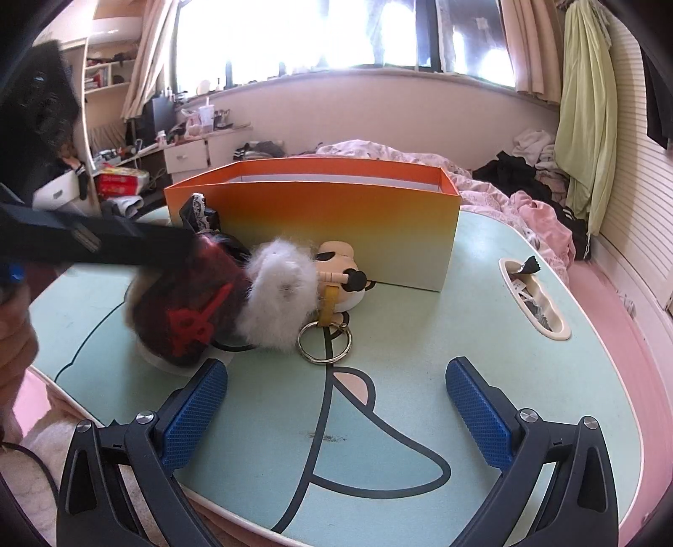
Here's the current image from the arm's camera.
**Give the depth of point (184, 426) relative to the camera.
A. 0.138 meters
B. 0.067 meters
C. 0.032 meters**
B.

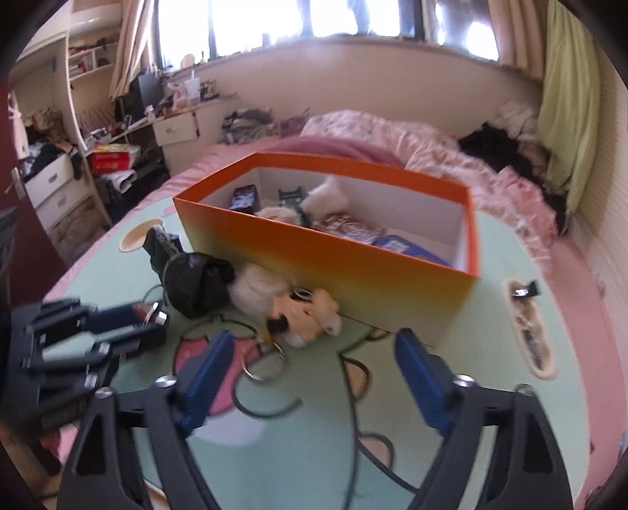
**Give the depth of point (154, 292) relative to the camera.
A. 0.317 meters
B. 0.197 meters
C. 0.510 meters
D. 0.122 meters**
B.

